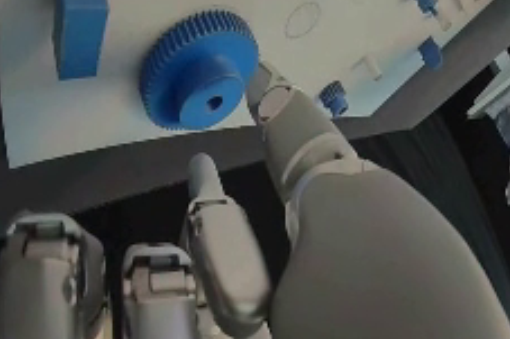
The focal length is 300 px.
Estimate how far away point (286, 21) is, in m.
0.151
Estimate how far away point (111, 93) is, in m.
0.122
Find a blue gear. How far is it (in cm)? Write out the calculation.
Pixel: (194, 75)
Edges: (169, 127), (226, 13)
Apparent size = sqrt((226 - 169)^2 + (127 - 13)^2) = 127 px
Real size ≈ 5.2 cm
Depth = focal length * real size / apparent size = 300 * 5.2 / 127 = 12.3 cm
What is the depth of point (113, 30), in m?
0.095
